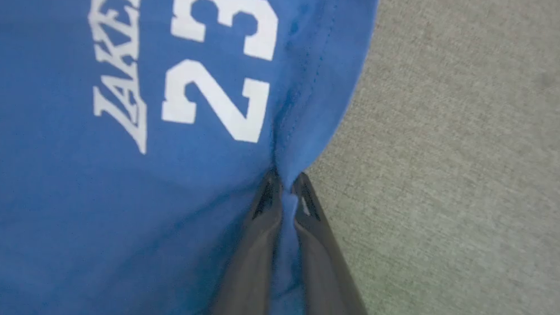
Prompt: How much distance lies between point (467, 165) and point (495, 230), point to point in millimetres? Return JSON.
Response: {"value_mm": 27}

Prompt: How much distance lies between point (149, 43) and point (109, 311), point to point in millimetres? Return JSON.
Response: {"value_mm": 89}

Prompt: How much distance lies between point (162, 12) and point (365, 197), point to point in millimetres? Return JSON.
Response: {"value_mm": 95}

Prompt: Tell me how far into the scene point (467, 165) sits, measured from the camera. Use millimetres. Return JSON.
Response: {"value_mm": 105}

